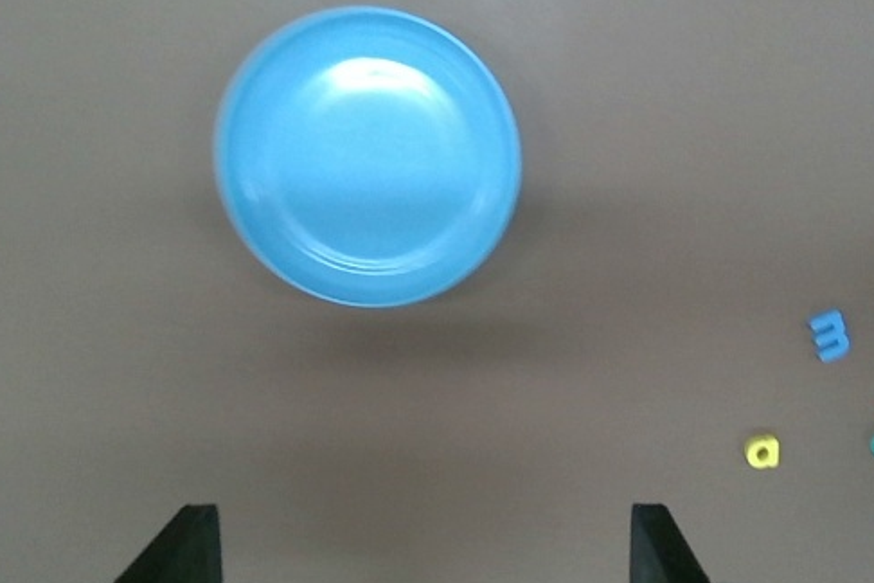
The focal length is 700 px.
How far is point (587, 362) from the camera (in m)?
0.528
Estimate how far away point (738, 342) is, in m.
0.531
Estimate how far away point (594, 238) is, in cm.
50.4
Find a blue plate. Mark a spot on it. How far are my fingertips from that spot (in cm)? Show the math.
Where the fingertips would meet: at (427, 519), depth ~ 16.4 cm
Blue plate: at (367, 153), depth ~ 47.4 cm
Ahead = object depth - fingertip depth = 47.4 - 16.4 = 31.0 cm
Right of the fingertips ~ -6.0 cm
Down from the fingertips ~ -13.2 cm
Distance = sqrt(ahead**2 + right**2 + down**2) = sqrt(31.0**2 + (-6.0)**2 + (-13.2)**2) = 34.2 cm
